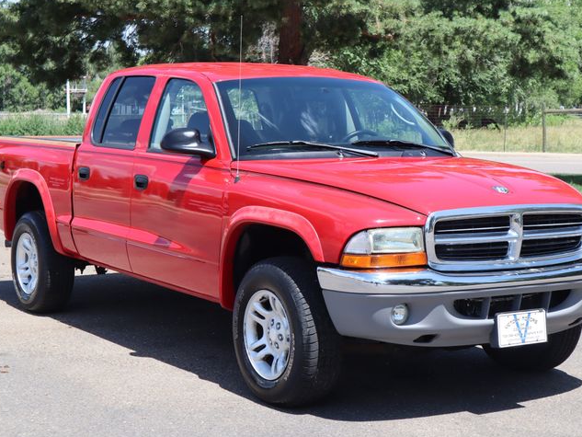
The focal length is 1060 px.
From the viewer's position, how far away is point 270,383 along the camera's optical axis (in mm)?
5609

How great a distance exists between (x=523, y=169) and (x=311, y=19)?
44.0 feet

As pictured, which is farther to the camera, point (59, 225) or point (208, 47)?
point (208, 47)

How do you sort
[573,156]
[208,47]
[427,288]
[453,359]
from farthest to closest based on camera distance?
1. [573,156]
2. [208,47]
3. [453,359]
4. [427,288]

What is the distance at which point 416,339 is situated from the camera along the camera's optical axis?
5.24 m

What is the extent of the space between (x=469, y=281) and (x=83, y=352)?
2.94 meters

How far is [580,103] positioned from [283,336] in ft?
255

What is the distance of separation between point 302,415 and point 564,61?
16.4 meters

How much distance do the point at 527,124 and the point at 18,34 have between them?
1351 inches

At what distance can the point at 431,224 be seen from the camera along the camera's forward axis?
5.13 metres

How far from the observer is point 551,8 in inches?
841

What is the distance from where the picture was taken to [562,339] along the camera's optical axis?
631 cm

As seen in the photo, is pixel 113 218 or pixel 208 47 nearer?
pixel 113 218

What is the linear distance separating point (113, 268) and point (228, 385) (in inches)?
61.8

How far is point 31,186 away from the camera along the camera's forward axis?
8514mm

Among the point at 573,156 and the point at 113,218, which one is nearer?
the point at 113,218

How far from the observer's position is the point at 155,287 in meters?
9.50

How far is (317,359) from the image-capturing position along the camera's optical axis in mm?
5357

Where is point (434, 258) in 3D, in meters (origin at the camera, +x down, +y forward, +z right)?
(0.19, 5.17, 0.70)

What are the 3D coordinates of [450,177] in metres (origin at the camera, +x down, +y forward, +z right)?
(-0.22, 5.62, 0.84)

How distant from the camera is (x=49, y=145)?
8.07m

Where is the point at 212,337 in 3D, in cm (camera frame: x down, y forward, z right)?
(84, 750, -55)

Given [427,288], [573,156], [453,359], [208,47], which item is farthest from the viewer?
[573,156]
